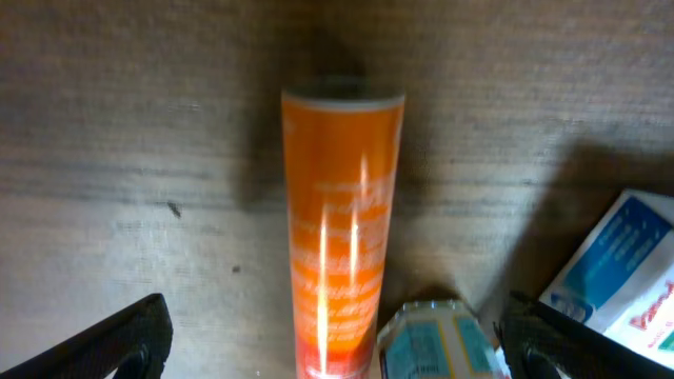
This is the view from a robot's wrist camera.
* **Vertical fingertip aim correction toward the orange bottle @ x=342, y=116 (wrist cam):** up
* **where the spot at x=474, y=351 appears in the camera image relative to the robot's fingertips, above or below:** below
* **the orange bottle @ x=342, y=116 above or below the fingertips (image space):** above
